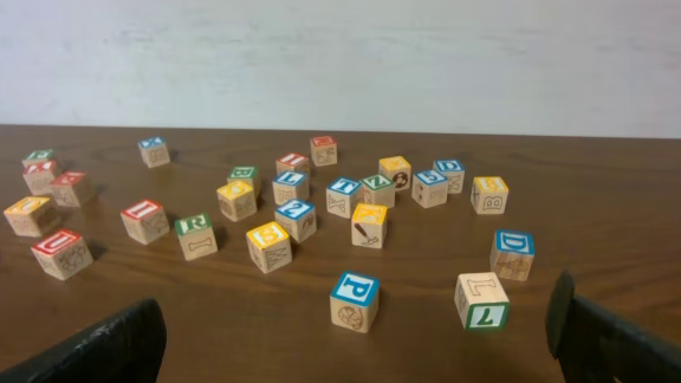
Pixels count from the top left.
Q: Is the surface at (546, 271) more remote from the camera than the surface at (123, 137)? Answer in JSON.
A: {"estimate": false}
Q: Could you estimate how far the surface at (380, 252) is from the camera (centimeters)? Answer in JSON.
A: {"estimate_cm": 37.1}
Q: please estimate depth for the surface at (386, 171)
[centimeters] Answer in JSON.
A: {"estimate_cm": 45.2}
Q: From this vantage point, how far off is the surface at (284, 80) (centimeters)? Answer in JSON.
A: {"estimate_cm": 59.6}
